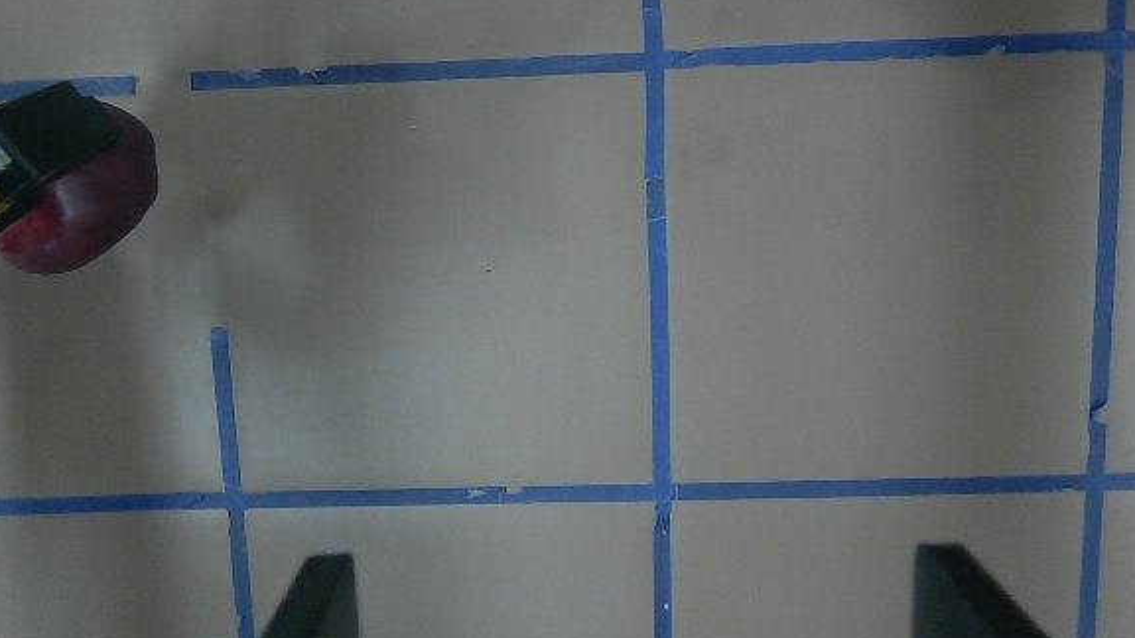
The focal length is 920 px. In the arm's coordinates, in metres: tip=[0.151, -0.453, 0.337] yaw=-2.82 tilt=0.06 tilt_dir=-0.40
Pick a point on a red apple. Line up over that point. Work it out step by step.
Red apple: at (87, 211)
Going straight down, the gripper lands at: (615, 301)
Offset right in the image ≈ -0.227 m
Offset up in the image ≈ 0.059 m
Image right, in the arm's axes = (cos(yaw), sin(yaw)) = (cos(-2.82), sin(-2.82)) = (-0.949, -0.316)
Image up, in the arm's axes = (-sin(yaw), cos(yaw)) = (0.316, -0.949)
Move = offset right × image right + offset up × image up = -0.227 × (-0.949, -0.316) + 0.059 × (0.316, -0.949) = (0.234, 0.016) m
Target = tip + move = (0.151, -0.453) + (0.234, 0.016) = (0.385, -0.437) m
Length of the move = √(0.234² + 0.016²) = 0.235 m
Already lined up (within 0.02 m)? 0.235 ≥ 0.02, so no
